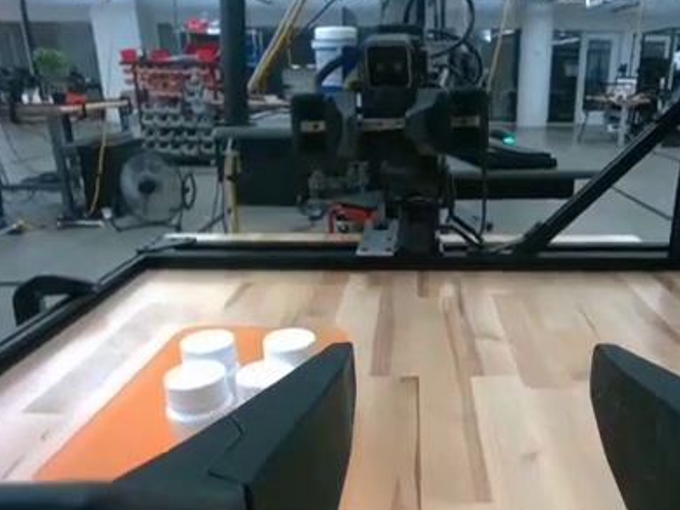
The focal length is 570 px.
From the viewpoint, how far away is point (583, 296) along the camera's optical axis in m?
0.586

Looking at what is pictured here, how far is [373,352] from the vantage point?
489 mm

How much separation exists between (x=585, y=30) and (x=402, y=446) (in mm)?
3899

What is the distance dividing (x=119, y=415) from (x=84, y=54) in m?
4.162

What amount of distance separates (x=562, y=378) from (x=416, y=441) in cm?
14.1

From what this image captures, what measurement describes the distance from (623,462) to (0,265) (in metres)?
3.197

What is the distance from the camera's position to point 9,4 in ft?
12.774

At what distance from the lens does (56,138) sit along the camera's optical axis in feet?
10.793

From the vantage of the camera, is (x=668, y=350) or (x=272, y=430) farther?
(x=668, y=350)

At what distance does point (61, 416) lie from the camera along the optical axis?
439 mm

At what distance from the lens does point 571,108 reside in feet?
12.122

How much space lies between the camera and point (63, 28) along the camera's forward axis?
3925 mm

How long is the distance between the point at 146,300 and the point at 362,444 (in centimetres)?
35.6

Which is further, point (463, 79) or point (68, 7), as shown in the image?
point (68, 7)

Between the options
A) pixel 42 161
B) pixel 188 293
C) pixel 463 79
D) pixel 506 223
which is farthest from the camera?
pixel 42 161

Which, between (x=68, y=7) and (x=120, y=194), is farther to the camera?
(x=68, y=7)

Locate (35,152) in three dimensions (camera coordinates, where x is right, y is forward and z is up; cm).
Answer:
(-183.7, 376.2, 62.5)

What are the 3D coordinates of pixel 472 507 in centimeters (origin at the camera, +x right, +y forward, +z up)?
(7.6, 31.3, -14.6)

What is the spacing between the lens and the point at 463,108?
51.1cm

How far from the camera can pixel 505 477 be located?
33.2 centimetres

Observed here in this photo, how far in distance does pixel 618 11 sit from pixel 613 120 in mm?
714

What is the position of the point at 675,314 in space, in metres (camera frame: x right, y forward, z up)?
(0.344, 0.532, -0.060)

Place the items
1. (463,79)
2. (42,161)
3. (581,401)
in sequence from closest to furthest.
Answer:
(581,401) → (463,79) → (42,161)
